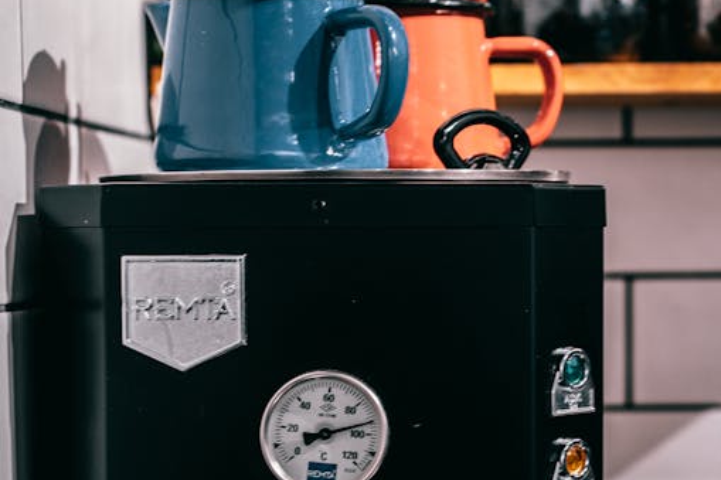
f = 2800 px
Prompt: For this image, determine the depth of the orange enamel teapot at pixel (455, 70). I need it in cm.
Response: 138.2cm, roughly.

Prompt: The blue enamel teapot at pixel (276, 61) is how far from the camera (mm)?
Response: Looks like 1281mm.

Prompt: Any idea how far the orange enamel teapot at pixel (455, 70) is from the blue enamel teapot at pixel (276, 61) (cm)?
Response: Approximately 12.9cm.

